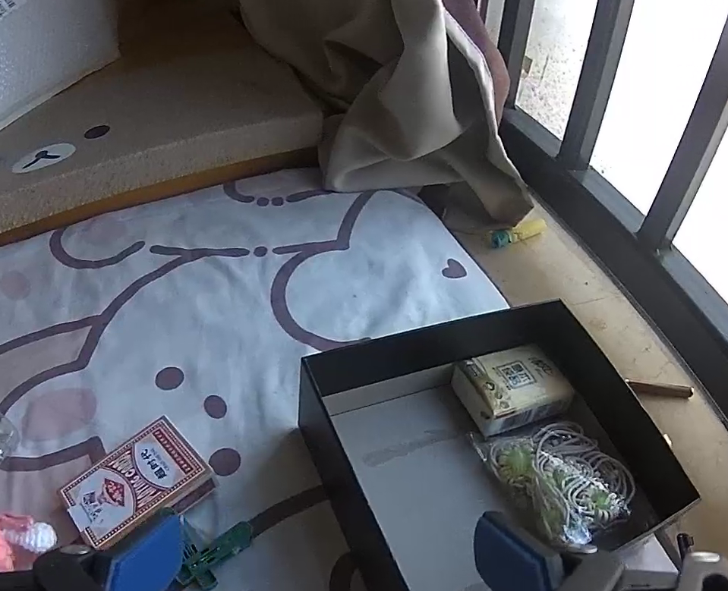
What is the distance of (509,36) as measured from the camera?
56.1 cm

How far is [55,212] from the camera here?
1.598 ft

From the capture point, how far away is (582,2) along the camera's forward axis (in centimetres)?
48.9

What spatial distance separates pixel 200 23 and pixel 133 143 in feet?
1.235

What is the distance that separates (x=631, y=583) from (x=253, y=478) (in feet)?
0.959

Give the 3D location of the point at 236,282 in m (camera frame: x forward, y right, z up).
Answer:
(0.464, -0.105, 0.012)

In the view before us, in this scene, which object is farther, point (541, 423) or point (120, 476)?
point (541, 423)

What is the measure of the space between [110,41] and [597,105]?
59.6 centimetres

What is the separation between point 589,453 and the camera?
1.142 feet

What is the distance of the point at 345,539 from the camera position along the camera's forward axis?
1.033ft

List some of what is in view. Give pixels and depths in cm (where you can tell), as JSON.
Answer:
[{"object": "tan packet", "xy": [512, 389], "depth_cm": 37.5}, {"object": "small green toy", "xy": [210, 556], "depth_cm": 28.0}, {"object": "beige curtain", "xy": [391, 25]}, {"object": "black open box", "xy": [316, 397], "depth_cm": 30.8}, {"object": "red card box", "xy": [135, 480], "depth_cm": 30.7}]

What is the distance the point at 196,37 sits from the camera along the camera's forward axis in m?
0.720

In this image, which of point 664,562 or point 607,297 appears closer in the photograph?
point 664,562

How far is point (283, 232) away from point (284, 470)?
9.56 inches

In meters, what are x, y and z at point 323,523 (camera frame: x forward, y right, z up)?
(0.322, -0.024, -0.136)

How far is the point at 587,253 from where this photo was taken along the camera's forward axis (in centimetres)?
62.2

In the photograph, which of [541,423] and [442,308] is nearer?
[541,423]

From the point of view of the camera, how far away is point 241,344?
416 millimetres
